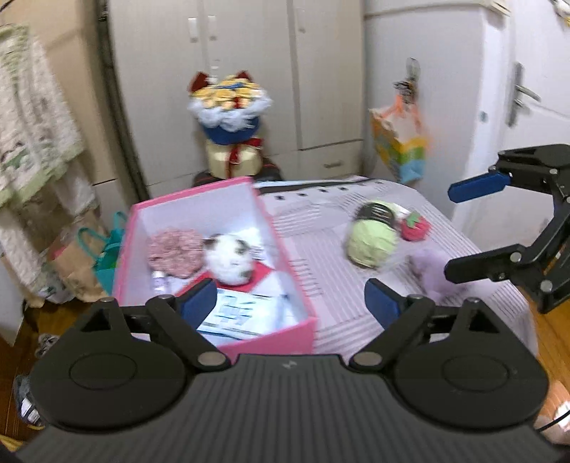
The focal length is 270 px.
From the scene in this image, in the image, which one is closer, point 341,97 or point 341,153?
point 341,97

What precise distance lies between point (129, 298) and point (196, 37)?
0.93 meters

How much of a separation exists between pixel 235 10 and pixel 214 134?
0.52 m

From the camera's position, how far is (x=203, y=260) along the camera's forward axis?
40.5cm

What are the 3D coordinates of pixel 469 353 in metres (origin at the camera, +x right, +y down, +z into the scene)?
(0.048, 0.036, 0.051)

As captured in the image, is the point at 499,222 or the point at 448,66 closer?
the point at 448,66

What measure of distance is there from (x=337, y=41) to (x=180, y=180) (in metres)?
0.91

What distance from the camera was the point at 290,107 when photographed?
1062 mm

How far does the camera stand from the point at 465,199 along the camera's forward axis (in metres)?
0.19

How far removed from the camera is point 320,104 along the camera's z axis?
3.612 feet

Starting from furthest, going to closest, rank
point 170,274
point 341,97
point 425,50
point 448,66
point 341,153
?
point 341,153, point 341,97, point 425,50, point 448,66, point 170,274

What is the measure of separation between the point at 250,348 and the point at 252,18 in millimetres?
1062

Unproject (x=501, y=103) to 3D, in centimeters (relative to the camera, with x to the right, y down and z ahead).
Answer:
(65.7, -35.8, 55.9)

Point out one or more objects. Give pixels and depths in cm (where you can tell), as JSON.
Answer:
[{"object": "fluffy white toy", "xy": [229, 262], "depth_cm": 35.1}, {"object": "red strawberry toy", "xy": [415, 228], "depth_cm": 44.3}, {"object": "pink box", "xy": [274, 246]}, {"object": "striped table", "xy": [320, 264], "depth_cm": 42.7}, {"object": "green plush ball", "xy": [371, 243], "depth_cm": 37.7}]

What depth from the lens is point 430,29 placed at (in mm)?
621

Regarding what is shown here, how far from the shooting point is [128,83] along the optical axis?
0.77 m

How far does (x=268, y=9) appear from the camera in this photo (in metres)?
0.79

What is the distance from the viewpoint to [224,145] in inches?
33.93
